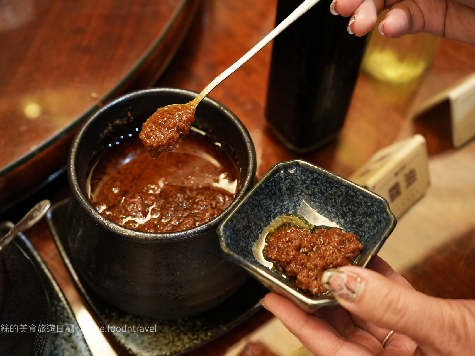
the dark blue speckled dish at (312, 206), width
8.4 centimetres.

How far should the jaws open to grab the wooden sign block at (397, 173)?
4.3 centimetres.

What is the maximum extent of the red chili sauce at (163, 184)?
8.0 centimetres.

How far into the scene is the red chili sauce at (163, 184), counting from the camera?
33.4 centimetres.

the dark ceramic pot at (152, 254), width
11.4 centimetres.

